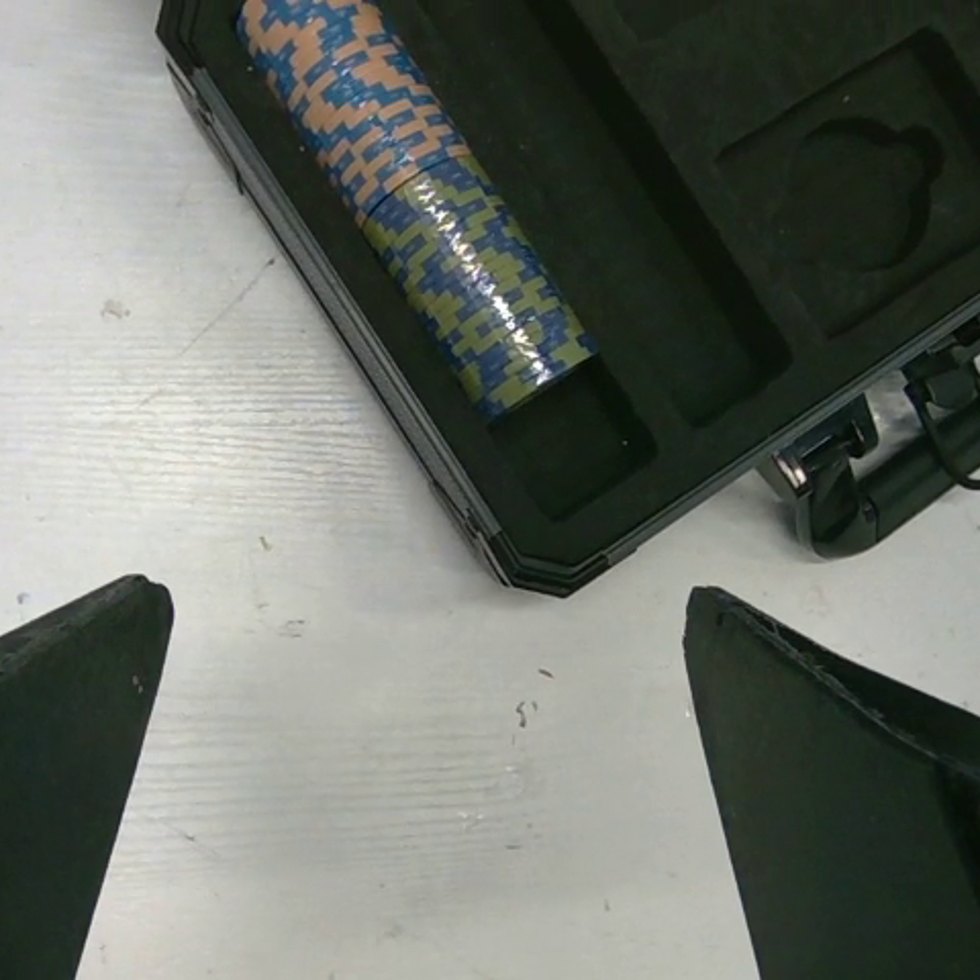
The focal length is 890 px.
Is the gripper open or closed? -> The gripper is open, with a wide gap between its two dark fingers.
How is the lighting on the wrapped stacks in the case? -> Light reflects off the shiny wrap as bright white glare, strongest on the lower stack.
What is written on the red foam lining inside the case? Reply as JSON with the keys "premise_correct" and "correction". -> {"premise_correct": false, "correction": "The foam lining is black, not red, and no writing can be seen on it."}
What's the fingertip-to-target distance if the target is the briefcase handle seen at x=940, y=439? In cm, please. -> 23 cm.
